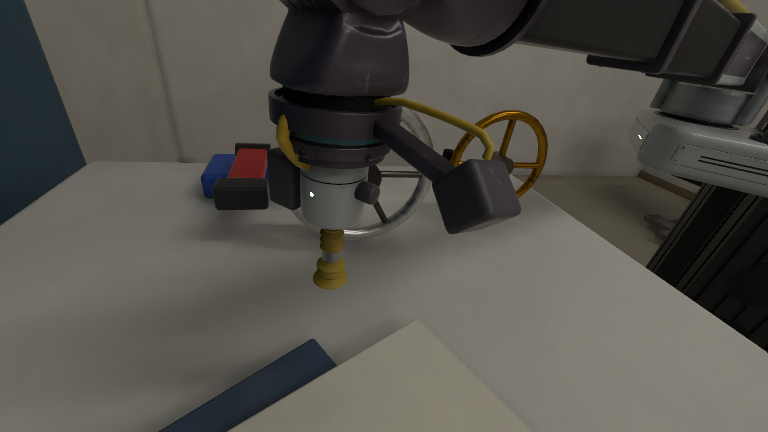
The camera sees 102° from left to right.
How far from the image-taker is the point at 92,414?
0.260 metres

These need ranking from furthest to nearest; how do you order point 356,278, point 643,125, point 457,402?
point 643,125 > point 356,278 > point 457,402

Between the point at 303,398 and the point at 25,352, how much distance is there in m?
0.279

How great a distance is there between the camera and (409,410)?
0.258 metres

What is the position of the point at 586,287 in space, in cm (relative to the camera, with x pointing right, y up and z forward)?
(31.4, -11.1, 48.4)

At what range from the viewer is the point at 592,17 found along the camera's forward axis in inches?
8.78

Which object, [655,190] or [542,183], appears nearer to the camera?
[542,183]

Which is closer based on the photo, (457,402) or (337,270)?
(337,270)

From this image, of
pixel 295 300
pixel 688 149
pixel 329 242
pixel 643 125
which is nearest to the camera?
pixel 329 242

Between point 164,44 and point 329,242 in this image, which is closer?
point 329,242

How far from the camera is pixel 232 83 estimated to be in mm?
2083

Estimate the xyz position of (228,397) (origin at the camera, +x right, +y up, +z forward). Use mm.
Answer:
(-128, -150, 258)

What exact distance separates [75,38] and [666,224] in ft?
11.449

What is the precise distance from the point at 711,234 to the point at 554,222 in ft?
1.443

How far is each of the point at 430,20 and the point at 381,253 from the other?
1.214 ft

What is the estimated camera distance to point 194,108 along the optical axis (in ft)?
6.902

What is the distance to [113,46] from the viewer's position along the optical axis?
144.7cm

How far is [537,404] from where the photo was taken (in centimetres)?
31.3

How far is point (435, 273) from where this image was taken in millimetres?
471

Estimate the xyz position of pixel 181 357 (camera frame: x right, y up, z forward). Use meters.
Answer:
(-0.202, -0.141, 0.312)

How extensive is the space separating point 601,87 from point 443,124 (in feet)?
4.973

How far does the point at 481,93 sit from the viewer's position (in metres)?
2.550

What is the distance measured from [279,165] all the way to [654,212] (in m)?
3.437
